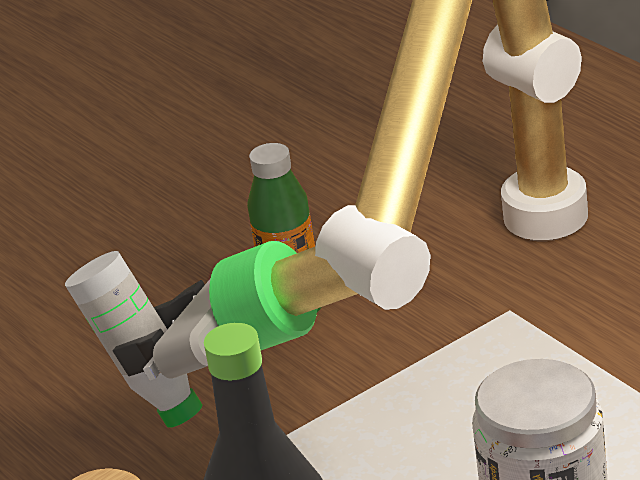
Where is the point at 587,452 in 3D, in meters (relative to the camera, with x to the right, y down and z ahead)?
(0.167, 0.133, 1.418)

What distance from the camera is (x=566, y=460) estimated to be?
1410mm

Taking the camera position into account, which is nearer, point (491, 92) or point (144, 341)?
point (144, 341)

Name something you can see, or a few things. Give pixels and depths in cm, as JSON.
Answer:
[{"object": "jar", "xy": [539, 424], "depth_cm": 140.4}]

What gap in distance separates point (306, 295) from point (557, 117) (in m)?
0.36

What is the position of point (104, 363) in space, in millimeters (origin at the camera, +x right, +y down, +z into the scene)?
(-167, 96, 1759)

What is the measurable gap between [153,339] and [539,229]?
398 millimetres

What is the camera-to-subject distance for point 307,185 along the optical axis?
1.93 meters

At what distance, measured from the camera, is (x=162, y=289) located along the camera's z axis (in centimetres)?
183.2

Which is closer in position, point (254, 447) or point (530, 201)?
point (254, 447)

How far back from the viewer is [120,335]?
62.19 inches

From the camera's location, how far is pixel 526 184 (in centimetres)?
180.7

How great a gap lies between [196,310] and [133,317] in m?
0.06

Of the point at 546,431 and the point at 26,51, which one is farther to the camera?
the point at 26,51

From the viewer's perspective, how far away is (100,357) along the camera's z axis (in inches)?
69.52

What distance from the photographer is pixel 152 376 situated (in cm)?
152.5

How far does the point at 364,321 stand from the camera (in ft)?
5.78

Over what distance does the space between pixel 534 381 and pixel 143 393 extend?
30.6cm
